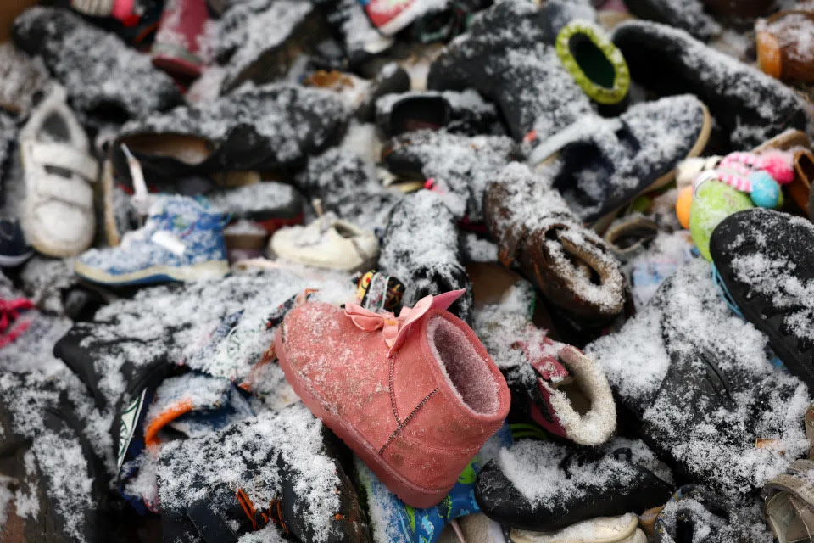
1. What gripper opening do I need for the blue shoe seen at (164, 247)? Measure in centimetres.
6.9 centimetres
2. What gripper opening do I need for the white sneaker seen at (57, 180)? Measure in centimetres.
6.9 centimetres
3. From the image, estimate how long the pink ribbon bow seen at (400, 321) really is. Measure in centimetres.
7.6 centimetres
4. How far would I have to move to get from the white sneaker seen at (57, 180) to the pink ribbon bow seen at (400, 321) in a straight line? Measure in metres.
0.413 metres
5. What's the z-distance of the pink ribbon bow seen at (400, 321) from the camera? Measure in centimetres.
48.6 centimetres
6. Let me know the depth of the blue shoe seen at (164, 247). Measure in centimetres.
64.1 centimetres
